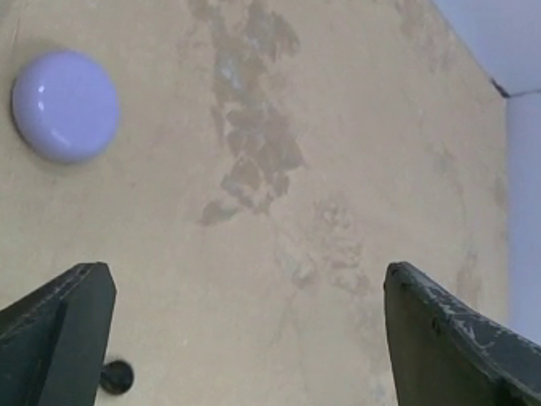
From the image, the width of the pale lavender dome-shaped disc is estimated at 47 millimeters.
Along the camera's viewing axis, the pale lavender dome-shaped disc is 267 millimeters out.
